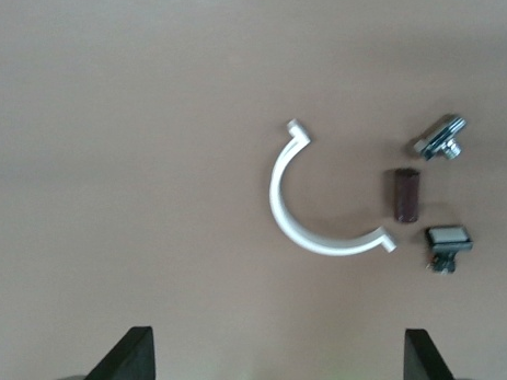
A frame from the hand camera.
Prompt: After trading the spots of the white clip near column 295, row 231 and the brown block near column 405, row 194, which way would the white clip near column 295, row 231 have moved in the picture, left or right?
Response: Right

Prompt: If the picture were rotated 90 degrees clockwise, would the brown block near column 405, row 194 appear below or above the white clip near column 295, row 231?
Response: Below

